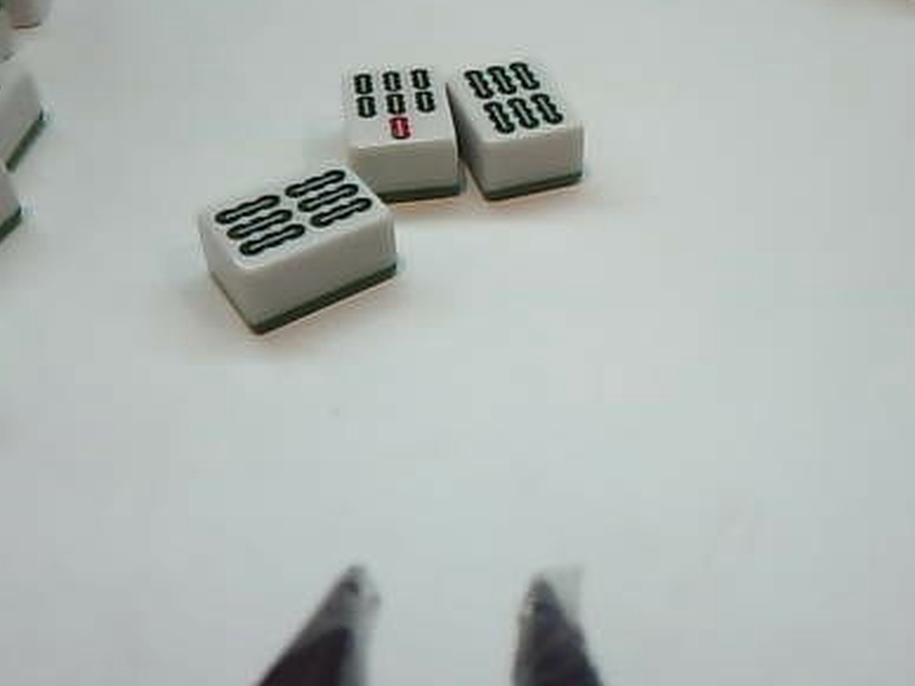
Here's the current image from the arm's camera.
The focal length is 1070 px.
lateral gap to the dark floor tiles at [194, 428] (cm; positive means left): Not visible.
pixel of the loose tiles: [399, 161]
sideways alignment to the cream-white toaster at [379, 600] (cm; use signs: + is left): Not in view.
